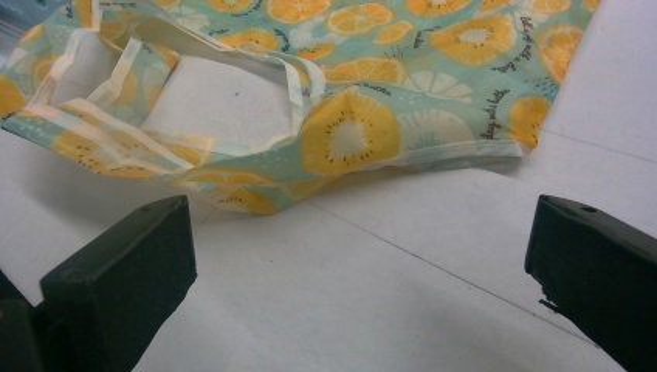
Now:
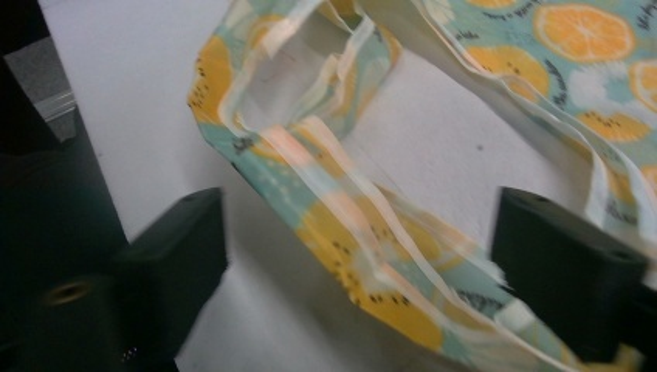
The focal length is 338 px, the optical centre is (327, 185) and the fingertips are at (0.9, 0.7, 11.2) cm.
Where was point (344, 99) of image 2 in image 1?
[122, 93]
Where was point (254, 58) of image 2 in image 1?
[47, 85]
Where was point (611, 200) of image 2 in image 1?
[304, 88]
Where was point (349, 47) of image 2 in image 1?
[121, 61]
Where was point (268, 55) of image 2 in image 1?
[58, 81]
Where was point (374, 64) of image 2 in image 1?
[151, 69]
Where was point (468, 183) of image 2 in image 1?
[230, 117]
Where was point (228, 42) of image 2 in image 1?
[12, 77]
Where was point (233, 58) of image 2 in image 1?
[21, 87]
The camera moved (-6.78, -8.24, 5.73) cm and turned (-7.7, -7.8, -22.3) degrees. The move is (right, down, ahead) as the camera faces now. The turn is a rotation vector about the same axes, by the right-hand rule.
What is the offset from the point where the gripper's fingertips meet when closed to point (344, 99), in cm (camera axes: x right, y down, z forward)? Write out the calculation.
Match in image 1: (122, 93)
Lens distortion: small
With the camera's turn undone = (122, 93) rotated by (7.7, 7.8, 22.3) degrees = (227, -13)
Parallax in x = 227 - 344 = -117 px
Pixels from centre = 227 - 327 = -100 px
Depth = (focal length * move right - pixels from centre * move ahead) / parallax = (338 * (-6.78) - (-100) * 5.73) / (-117) = (-2291.64 - (-573)) / (-117) = -1718.64 / (-117) = 14.7 cm
Right of the camera = (x - centre x) * depth / focal length = (344 - 327) * 14.7 / 338 = 0.7 cm
Down from the camera = (y - centre y) * depth / focal length = (99 - 185) * 14.7 / 338 = -3.7 cm
Offset = (right, down, depth) - fingertips = (0.7, -3.7, 14.7) - (0.9, 0.7, 11.2) = (-0.2, -4.4, 3.5) cm
If I closed now, would that point be between the fingertips? no
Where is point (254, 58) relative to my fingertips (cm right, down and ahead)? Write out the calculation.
Match in image 1: (47, 85)
Lens distortion: small
With the camera's turn undone = (47, 85) rotated by (7.7, 7.8, 22.3) degrees = (164, -45)
Parallax in y = -45 - 58 = -103 px
Pixels from centre = -45 - 185 = -230 px
Depth = (focal length * move down - pixels from centre * move ahead) / parallax = (338 * (-8.24) - (-230) * 5.73) / (-103) = (-2785.12 - (-1317.9)) / (-103) = -1467.22 / (-103) = 14.2 cm
Right of the camera = (x - centre x) * depth / focal length = (254 - 327) * 14.2 / 338 = -3.1 cm
Down from the camera = (y - centre y) * depth / focal length = (58 - 185) * 14.2 / 338 = -5.3 cm
Offset = (right, down, depth) - fingertips = (-3.1, -5.3, 14.2) - (0.9, 0.7, 11.2) = (-4.0, -6.0, 3.0) cm
If I closed now, would that point be between the fingertips? no
